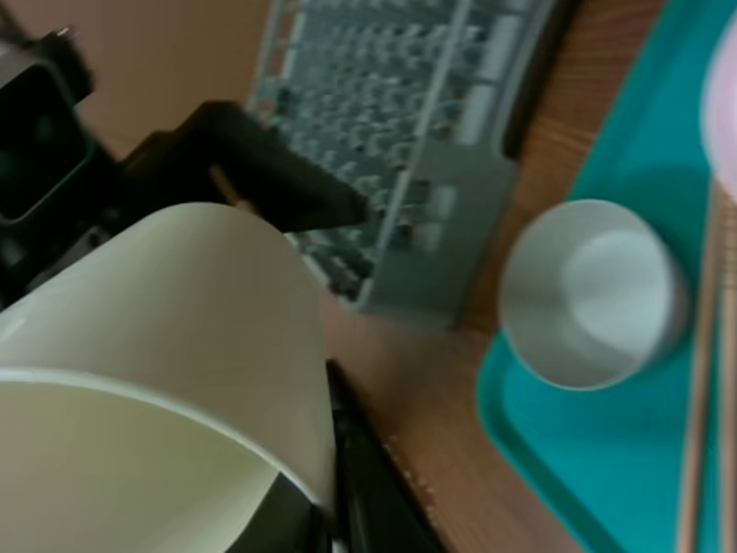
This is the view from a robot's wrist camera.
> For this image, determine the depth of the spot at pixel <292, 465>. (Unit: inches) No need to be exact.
About 3 in.
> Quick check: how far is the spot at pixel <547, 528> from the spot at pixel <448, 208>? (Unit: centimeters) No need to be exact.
My estimate is 26 cm.
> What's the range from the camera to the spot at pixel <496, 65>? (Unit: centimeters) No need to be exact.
The spot at pixel <496, 65> sits about 41 cm away.
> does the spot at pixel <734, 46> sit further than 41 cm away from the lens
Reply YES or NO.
NO
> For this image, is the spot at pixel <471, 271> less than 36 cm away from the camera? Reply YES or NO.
NO
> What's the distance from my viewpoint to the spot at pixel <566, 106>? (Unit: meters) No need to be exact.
0.42 m from the camera.
